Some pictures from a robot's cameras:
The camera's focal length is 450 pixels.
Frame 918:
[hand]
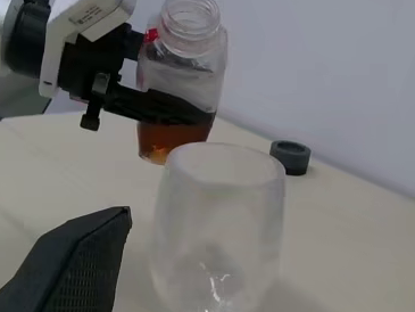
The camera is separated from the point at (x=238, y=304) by 9.3 inches.
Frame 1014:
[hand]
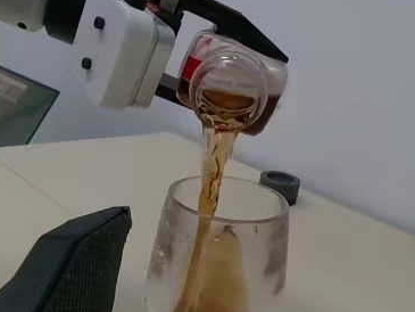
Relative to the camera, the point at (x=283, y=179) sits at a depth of 27.3 inches.
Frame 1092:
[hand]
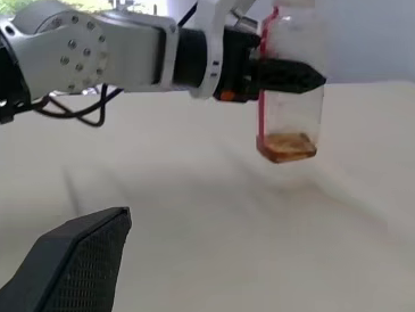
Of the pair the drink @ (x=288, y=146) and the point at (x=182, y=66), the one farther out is the drink @ (x=288, y=146).
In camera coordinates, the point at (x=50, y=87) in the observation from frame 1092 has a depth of 12.7 inches.
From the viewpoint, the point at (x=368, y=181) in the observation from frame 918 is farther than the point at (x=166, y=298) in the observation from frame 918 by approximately 18.7 inches.
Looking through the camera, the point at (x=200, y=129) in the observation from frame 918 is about 13.1 inches away.
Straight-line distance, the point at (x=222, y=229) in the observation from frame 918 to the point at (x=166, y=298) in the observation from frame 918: 2.1 inches.
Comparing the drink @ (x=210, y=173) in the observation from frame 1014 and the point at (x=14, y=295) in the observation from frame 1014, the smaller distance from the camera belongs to the point at (x=14, y=295) in the observation from frame 1014.
